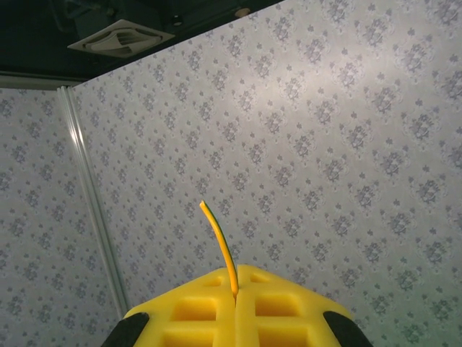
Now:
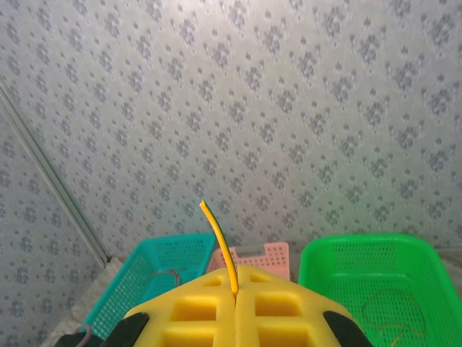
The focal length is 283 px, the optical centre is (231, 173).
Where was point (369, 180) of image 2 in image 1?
[431, 321]
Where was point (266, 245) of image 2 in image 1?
out of view
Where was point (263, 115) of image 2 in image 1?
[317, 234]
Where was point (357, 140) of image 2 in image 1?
[416, 276]
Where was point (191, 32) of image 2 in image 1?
[259, 154]
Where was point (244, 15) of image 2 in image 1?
[308, 148]
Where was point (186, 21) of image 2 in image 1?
[256, 145]
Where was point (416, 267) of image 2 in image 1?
out of view
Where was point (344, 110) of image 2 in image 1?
[402, 243]
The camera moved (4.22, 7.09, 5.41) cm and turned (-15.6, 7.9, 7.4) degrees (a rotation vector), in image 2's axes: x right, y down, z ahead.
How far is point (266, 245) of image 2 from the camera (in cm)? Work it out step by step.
Same point in image 1: out of view, so can't triangulate
Depth ~ 73.4 cm
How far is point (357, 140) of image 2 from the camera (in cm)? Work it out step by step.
Same point in image 1: (416, 276)
Lens distortion: small
With the camera's turn undone = (416, 276) rotated by (15.6, -7.9, -7.4) degrees = (363, 172)
Disparity in y = 172 - 140 = 32 px
Pixels from centre = 172 - 173 = -1 px
Depth = (focal length * move down - pixels from centre * move ahead) / disparity = (283 * 7.09 - (-1) * 5.41) / 32 = (2006.47 - (-5.41)) / 32 = 2011.88 / 32 = 62.9 cm
